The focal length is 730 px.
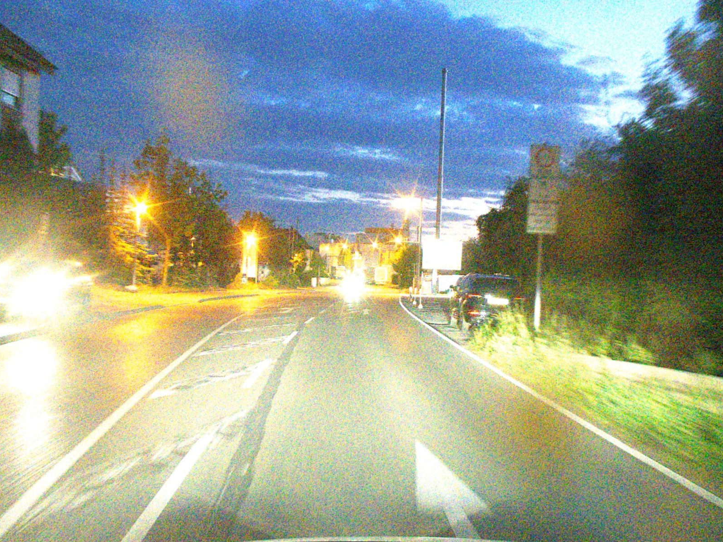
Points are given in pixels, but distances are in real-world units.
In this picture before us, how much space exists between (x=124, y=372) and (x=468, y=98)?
805cm

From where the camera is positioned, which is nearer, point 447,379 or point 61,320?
point 447,379

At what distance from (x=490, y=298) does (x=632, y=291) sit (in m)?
3.76

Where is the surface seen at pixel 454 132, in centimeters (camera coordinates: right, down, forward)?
(184, -263, 1454)

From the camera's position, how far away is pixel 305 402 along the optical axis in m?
8.60

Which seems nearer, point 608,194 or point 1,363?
point 1,363

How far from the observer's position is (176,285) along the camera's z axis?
42.9 metres

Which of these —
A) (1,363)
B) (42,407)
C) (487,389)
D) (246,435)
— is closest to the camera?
(246,435)

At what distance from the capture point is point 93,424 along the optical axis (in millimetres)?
7145

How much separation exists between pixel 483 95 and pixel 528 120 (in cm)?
100

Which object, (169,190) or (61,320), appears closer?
(61,320)

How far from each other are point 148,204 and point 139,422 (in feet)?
121

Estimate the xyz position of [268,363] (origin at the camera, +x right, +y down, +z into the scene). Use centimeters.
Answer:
(-155, 146, 1212)

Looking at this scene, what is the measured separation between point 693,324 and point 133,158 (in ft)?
112

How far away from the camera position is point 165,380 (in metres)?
9.95

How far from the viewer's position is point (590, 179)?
801 inches

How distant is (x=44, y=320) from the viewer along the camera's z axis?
1797 cm

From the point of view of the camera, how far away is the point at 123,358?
12.2m

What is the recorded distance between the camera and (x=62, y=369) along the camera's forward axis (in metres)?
10.6

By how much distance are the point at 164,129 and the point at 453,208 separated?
30566mm

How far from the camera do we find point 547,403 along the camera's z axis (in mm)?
8860

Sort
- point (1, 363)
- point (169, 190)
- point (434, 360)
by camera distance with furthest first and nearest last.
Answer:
point (169, 190), point (434, 360), point (1, 363)

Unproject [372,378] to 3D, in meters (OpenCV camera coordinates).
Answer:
(0.15, 1.50, 10.65)
